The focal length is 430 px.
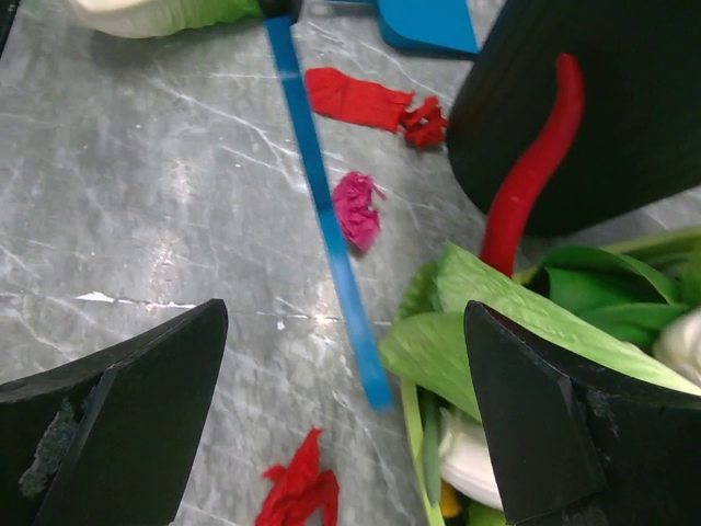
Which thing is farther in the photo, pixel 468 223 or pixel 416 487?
pixel 468 223

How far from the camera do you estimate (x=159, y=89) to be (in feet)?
1.236

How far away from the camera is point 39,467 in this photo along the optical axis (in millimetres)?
64

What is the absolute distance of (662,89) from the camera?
205 mm

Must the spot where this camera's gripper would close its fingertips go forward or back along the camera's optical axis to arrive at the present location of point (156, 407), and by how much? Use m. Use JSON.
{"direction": "back", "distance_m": 0.051}

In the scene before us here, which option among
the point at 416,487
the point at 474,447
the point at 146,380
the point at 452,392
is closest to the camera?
the point at 146,380

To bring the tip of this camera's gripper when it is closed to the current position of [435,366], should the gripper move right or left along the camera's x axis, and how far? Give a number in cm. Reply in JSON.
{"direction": "right", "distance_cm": 4.4}

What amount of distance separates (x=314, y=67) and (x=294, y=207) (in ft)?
0.480

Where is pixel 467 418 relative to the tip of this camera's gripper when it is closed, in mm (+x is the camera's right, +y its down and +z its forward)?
(70, 76, 108)

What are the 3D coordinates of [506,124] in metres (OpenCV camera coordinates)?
(0.105, -0.097, 0.305)

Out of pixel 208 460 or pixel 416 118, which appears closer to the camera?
pixel 208 460

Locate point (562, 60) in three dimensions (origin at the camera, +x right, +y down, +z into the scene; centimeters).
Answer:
(10.9, -10.6, 22.7)

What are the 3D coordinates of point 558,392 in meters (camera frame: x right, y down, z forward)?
(0.036, 0.024, 0.078)

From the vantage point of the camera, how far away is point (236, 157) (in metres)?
0.372

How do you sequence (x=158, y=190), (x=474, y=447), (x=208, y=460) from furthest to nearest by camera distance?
1. (x=158, y=190)
2. (x=208, y=460)
3. (x=474, y=447)

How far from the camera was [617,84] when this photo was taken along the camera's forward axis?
0.716 ft

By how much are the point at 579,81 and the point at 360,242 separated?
19.1 cm

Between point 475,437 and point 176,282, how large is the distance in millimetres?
244

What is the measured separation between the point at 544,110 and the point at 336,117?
0.639 ft

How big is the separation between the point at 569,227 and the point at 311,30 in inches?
12.15

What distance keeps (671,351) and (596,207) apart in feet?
0.376

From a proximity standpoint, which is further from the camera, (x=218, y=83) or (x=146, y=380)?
(x=218, y=83)

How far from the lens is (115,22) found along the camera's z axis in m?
0.333

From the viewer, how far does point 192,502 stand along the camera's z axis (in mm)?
299

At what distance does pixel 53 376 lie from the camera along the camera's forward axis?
0.082m

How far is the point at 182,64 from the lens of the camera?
1.269 ft

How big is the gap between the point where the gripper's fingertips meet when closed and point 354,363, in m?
0.205
